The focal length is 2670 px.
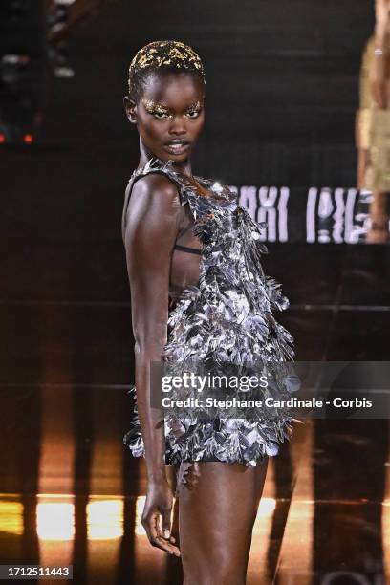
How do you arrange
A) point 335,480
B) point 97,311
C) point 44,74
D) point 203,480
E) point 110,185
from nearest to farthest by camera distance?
point 203,480 < point 335,480 < point 97,311 < point 110,185 < point 44,74

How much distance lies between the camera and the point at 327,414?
13.1 metres

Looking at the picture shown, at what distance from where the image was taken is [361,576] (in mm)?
9383

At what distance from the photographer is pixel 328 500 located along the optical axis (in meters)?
10.9

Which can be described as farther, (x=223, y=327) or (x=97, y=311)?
(x=97, y=311)

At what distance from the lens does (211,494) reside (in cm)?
634

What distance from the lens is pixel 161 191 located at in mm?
6254

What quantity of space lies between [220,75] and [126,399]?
1951 centimetres

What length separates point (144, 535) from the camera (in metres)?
10.1

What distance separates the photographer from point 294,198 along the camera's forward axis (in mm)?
21312

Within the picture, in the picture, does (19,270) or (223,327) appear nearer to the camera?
(223,327)

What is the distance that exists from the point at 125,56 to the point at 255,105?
22.2ft

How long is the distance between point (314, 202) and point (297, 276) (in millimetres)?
3640

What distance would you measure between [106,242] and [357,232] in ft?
5.99

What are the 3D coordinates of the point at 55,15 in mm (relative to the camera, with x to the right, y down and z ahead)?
(-2104, -4187, 40437)

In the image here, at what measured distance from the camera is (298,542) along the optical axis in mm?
9992

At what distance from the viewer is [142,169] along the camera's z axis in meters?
6.44

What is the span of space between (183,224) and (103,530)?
4.01 metres

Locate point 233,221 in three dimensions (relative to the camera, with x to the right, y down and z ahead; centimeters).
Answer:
(10, -18, 660)

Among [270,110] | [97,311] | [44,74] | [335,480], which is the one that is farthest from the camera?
[44,74]

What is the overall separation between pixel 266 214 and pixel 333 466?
8.71 metres

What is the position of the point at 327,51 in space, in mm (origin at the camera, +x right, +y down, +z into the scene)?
(1795, -3273, 36250)

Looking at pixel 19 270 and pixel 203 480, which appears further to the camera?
pixel 19 270
